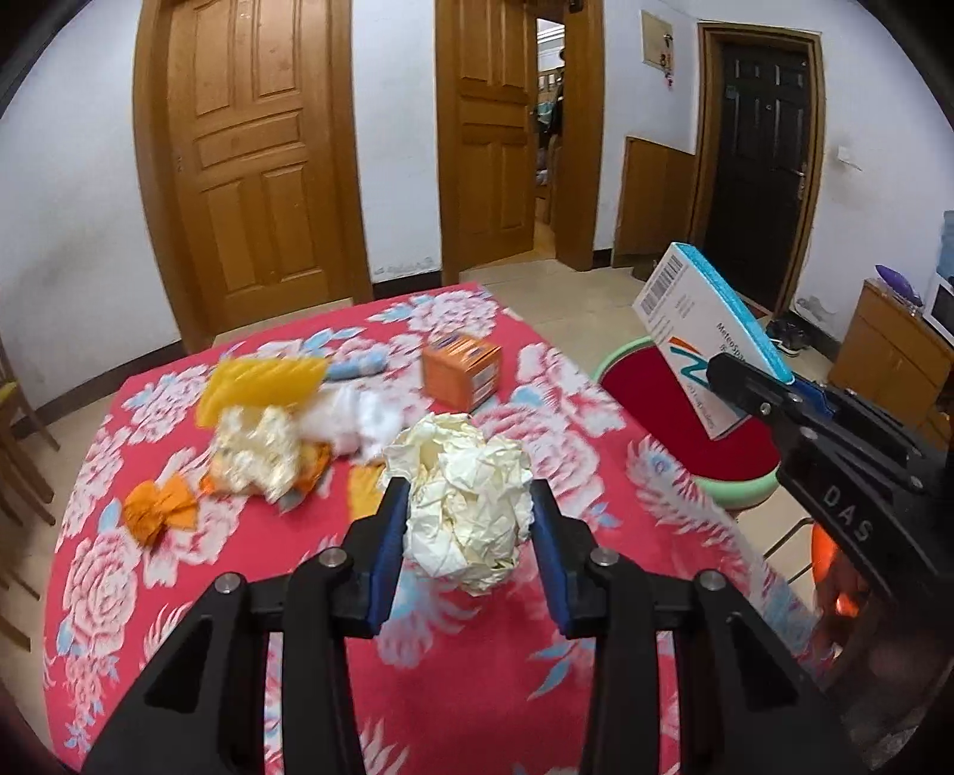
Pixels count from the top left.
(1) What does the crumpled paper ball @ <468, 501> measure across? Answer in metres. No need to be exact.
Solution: roughly 0.04 m
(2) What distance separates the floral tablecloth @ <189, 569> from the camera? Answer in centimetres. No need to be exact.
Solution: Looks like 17 cm.
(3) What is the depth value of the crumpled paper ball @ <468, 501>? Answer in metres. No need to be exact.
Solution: It's roughly 0.10 m from the lens.
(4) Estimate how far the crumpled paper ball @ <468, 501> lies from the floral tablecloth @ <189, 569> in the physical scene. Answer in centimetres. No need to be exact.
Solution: Around 22 cm.
